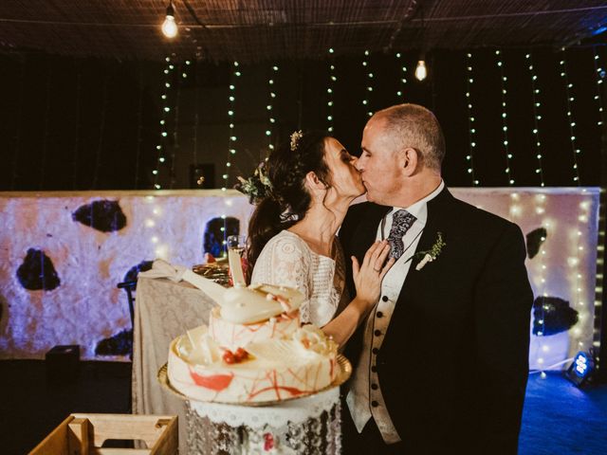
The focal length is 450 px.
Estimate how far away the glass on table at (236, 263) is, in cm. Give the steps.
Edges: (235, 235), (238, 286)
Real size ≈ 17.2 cm
Size in pixels = √((238 − 235)² + (286 − 235)²) = 51 px
Depth = focal length × real size / size in pixels = 450 × 17.2 / 51 = 151.8 cm
